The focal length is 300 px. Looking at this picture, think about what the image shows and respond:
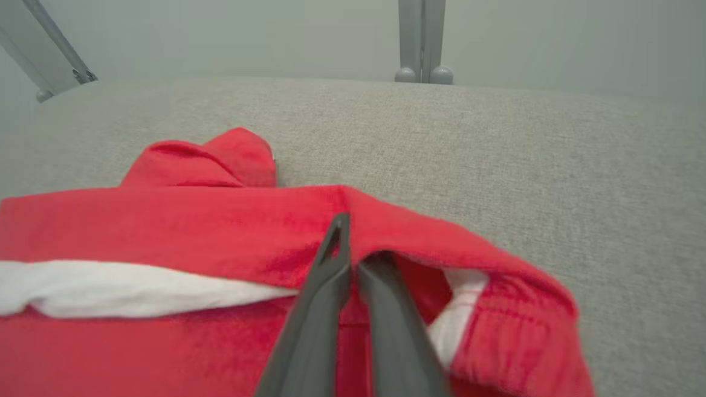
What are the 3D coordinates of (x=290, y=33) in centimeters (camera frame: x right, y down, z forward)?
(-12.4, -32.9, 58.5)

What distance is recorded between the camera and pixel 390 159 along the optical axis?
0.633 feet

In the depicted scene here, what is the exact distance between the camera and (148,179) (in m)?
0.131

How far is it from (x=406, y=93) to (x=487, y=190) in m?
0.137

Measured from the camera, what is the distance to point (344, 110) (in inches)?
9.82

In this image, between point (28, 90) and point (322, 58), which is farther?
point (28, 90)

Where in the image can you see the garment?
[138, 234]

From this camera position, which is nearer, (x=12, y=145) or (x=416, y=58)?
(x=12, y=145)

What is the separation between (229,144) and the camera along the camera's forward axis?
0.162 m

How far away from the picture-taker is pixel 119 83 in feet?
1.270

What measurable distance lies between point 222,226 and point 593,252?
161 mm

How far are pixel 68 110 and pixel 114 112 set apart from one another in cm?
9.7

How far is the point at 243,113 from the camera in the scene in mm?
263

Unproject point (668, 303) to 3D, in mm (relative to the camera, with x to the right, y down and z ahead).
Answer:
(126, 42, 116)

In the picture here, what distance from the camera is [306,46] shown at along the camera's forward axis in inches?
23.36

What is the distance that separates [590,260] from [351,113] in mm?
181

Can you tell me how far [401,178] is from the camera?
179 millimetres

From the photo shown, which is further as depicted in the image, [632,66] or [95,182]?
[632,66]
